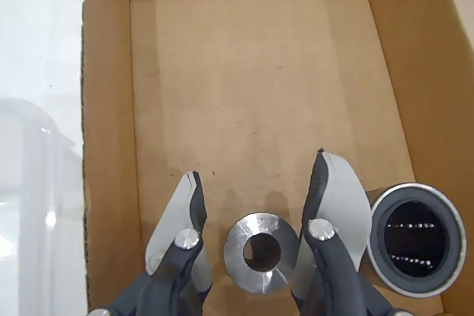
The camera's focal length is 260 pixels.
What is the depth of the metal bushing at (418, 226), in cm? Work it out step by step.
Physical size: about 5.2 cm
Opposite edges: (412, 297), (423, 184)
Apparent size = sqrt((423 - 412)^2 + (297 - 184)^2) = 114 px
Depth = focal length * physical size / apparent size = 260 * 5.2 / 114 = 11.9 cm
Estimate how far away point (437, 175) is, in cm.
17.7
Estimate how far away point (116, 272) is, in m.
0.123
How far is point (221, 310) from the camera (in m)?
0.163
